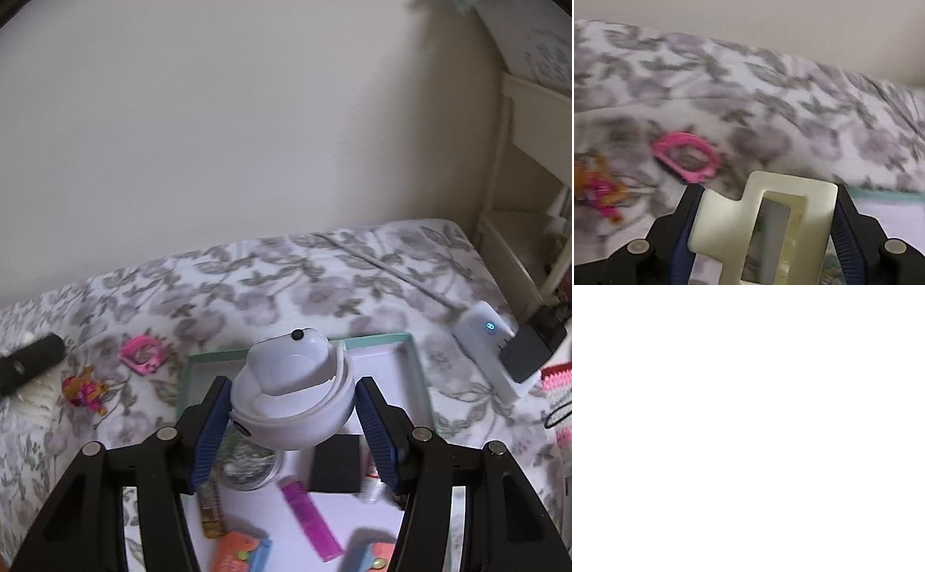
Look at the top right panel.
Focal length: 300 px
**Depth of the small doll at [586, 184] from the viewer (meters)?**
Approximately 0.245 meters

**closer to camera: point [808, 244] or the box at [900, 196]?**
Point [808, 244]

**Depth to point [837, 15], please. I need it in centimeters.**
Approximately 37.6 centimeters

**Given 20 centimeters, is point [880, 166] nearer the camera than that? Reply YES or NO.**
NO

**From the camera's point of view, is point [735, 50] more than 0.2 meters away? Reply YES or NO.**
YES

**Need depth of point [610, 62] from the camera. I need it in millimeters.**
Approximately 350 millimeters

